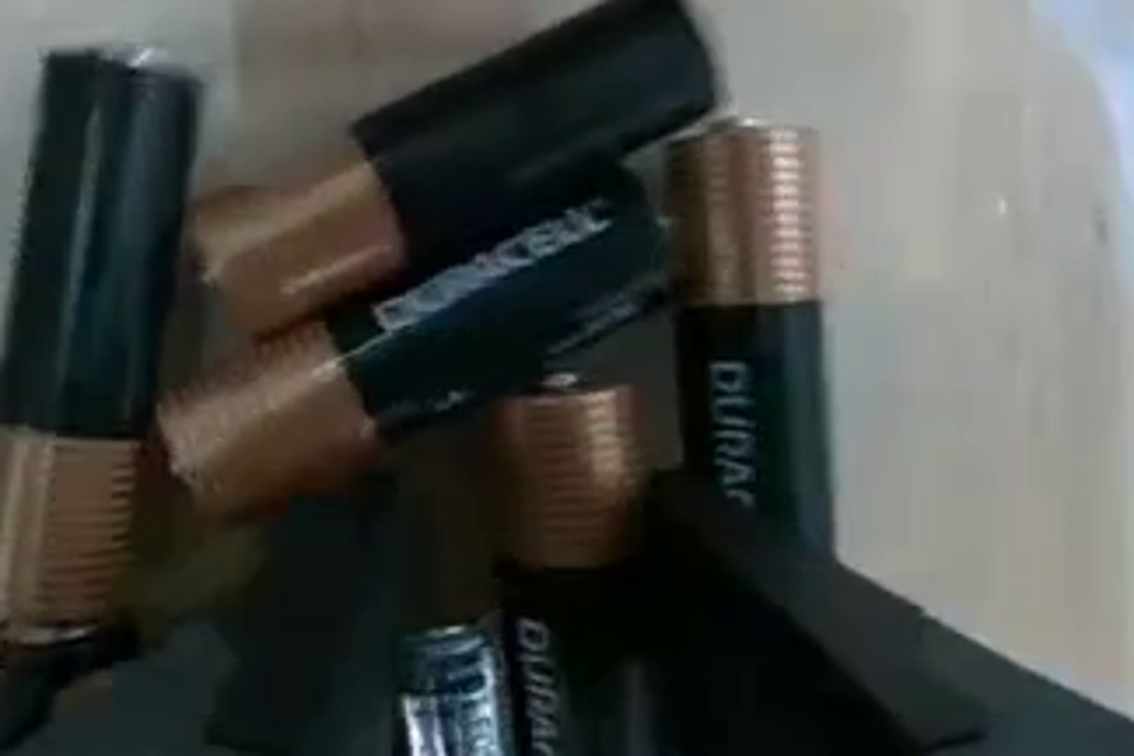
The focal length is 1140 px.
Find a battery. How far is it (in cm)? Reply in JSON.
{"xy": [512, 131], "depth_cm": 9.8}
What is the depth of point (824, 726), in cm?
6.6
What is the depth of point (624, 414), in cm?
10.1
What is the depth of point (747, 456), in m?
0.101
